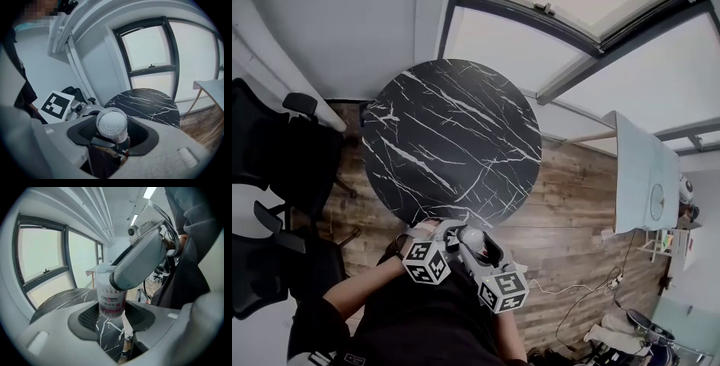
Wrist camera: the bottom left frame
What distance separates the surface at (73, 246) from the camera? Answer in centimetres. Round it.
103 centimetres
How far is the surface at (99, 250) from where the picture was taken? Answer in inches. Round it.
110 inches
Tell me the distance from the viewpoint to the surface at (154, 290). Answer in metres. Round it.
1.50 metres
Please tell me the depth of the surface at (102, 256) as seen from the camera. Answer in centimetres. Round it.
330 centimetres
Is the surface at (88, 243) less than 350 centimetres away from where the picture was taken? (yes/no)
Yes
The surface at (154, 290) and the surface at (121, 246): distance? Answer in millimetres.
3674 millimetres
